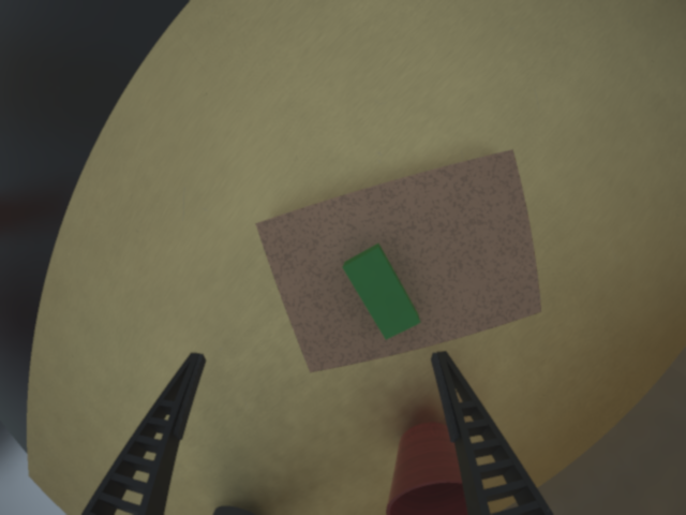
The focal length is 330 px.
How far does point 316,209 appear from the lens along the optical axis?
206mm

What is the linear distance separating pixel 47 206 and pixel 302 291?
1809mm

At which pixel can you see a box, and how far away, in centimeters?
(431, 249), 20.4 centimeters

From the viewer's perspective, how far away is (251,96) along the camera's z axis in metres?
0.222

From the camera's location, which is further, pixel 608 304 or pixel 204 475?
pixel 204 475

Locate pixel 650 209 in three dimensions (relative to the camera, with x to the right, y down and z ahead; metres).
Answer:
(0.278, -0.043, 0.202)

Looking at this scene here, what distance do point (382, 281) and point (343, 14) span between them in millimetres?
200

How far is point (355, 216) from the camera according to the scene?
20.4cm

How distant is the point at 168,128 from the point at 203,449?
34.0 centimetres

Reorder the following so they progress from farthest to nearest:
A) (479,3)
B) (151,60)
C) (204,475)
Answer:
(204,475), (151,60), (479,3)

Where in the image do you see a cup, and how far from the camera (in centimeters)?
(427, 467), 20.6 centimeters

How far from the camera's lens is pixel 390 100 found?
213 millimetres

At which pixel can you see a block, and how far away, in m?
(382, 291), 0.198 m

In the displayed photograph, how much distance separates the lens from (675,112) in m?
0.175

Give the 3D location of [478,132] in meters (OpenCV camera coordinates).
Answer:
(0.098, -0.090, 0.211)

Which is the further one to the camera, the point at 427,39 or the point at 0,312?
the point at 0,312

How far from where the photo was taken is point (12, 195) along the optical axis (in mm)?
1217

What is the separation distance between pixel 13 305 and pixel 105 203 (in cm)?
235.5

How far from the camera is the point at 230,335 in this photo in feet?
0.882

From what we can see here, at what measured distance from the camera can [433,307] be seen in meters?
0.212
